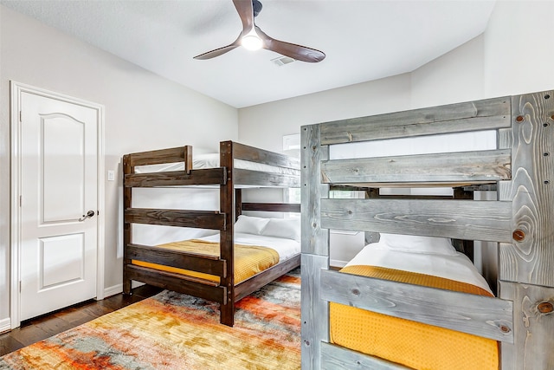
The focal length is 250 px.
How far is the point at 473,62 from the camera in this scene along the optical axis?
265 centimetres

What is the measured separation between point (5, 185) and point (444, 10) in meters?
4.14

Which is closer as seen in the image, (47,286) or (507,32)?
(507,32)

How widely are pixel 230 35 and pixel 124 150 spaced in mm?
1854

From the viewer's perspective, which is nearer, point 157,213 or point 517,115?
point 517,115

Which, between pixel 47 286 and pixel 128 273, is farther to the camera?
pixel 128 273

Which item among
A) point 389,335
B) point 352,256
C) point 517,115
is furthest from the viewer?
point 352,256

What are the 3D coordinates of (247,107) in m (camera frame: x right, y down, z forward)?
(-0.57, -1.49, 4.88)

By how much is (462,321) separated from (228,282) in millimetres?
1764

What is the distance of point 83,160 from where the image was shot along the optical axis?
274 centimetres

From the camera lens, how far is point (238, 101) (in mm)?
4602

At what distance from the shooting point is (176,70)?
11.1ft

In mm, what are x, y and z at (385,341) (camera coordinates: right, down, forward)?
(504, 726, 1181)

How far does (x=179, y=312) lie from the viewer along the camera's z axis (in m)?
2.47

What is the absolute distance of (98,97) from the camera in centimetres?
287

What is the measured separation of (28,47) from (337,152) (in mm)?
3030

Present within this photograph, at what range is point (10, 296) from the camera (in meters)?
2.22

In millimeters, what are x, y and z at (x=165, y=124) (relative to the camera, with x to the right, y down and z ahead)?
(-1579, -860, 3615)

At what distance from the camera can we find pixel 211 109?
4.40 meters

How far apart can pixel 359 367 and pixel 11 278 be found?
2908mm

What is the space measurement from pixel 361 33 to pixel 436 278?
2376 mm

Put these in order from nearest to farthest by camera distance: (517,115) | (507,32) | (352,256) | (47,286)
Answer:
(517,115) < (507,32) < (47,286) < (352,256)

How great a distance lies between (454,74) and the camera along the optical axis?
283 cm
